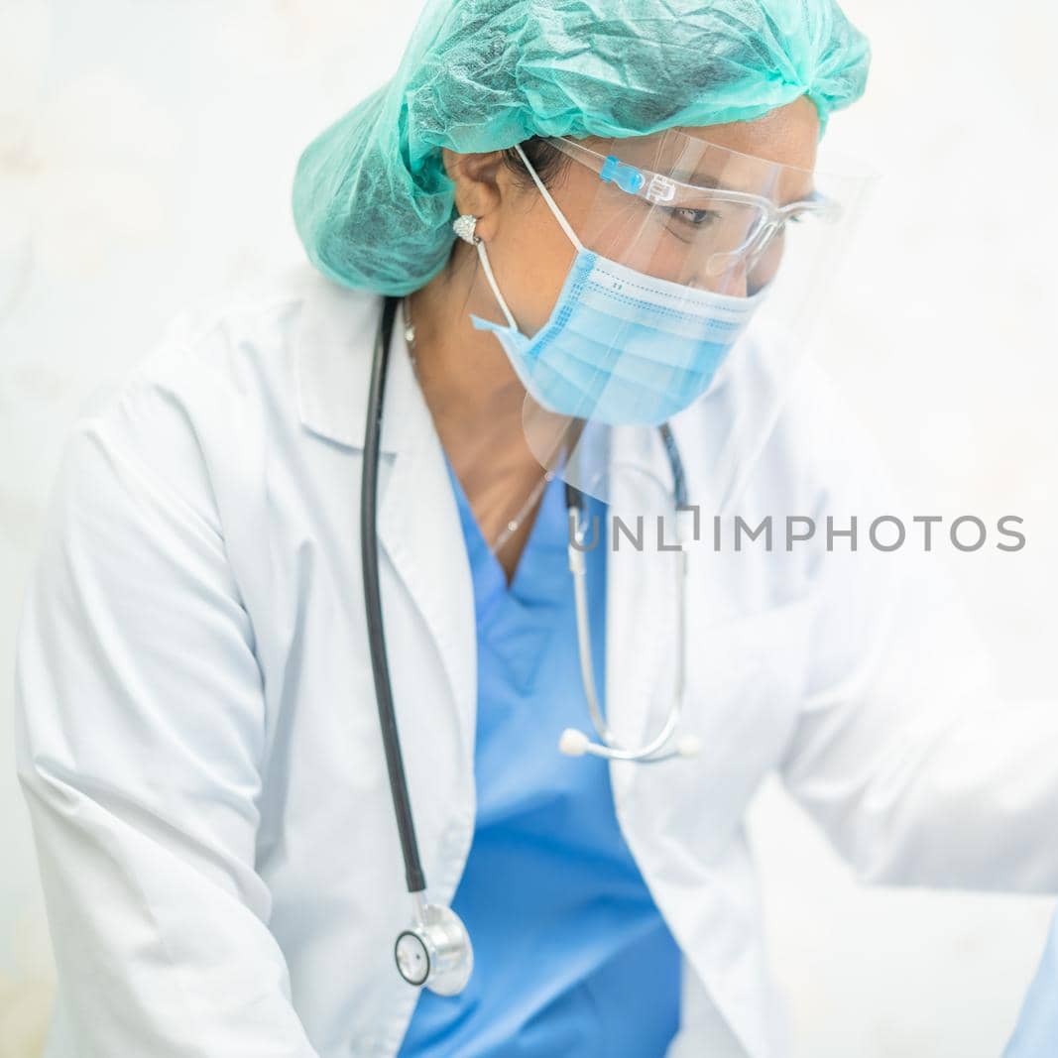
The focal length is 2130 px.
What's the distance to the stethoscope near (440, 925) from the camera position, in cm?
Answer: 114.5
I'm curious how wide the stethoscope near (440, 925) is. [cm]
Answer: 16.5
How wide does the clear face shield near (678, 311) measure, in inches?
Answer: 8.0
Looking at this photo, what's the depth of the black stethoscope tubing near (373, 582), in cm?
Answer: 116.9
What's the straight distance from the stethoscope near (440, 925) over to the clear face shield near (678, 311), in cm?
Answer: 35.3
